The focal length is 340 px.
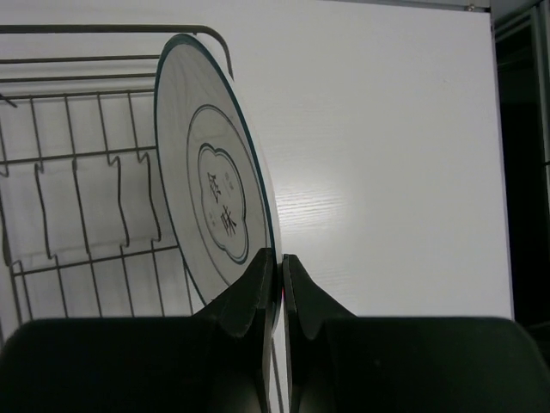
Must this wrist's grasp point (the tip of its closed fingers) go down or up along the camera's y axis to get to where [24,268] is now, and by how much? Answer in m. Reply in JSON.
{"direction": "down", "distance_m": 0.039}

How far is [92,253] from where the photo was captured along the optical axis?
1.188ft

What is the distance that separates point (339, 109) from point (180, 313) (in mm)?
319

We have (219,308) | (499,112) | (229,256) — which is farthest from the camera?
(499,112)

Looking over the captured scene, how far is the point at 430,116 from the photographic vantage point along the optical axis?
47.9 centimetres

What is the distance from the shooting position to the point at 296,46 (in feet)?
1.398

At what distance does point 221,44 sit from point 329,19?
149mm

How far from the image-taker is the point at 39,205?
350 mm

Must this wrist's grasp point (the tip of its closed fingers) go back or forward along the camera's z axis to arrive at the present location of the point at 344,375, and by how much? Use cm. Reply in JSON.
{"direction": "back", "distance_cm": 10.9}

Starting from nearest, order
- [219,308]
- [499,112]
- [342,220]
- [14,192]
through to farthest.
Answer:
[219,308]
[14,192]
[342,220]
[499,112]

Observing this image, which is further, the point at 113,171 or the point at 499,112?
the point at 499,112

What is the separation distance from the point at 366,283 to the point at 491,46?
410mm

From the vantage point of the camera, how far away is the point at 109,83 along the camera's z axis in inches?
14.45

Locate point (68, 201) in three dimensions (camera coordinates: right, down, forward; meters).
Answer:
(-0.227, -0.010, 0.357)

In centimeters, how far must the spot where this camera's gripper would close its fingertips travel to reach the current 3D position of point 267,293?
4.8

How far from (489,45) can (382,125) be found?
232mm

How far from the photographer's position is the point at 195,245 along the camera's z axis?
0.247 metres

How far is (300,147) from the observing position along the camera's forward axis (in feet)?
1.398

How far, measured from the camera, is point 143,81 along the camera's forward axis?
37.6cm

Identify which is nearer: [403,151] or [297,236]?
[297,236]

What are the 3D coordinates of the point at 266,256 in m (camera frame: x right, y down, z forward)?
(-0.006, 0.018, 0.133)

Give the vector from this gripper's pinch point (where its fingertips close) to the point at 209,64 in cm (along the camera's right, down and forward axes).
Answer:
(-2.9, -8.6, 0.1)

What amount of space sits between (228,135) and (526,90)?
0.737m

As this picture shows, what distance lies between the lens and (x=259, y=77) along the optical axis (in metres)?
0.413

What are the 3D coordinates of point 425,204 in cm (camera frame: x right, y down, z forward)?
(20.4, -0.9, 47.7)

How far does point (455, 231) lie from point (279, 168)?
280 mm

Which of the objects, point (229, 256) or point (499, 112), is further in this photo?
point (499, 112)
